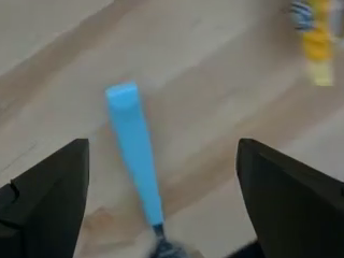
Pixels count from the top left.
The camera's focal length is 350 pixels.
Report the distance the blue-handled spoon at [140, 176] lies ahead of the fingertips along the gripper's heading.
Something like 0.056 meters.

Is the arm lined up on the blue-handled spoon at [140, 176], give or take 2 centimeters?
nope

